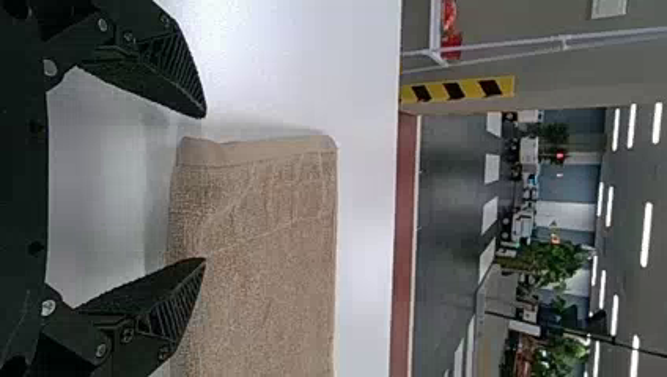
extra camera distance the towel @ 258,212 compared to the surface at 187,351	4 cm
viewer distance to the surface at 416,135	305 cm
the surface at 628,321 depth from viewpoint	756 cm
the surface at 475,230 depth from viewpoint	581 cm
